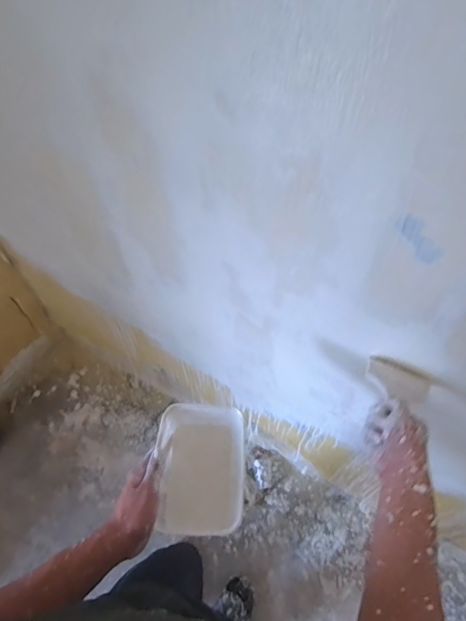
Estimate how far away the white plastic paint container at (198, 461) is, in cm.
57.2
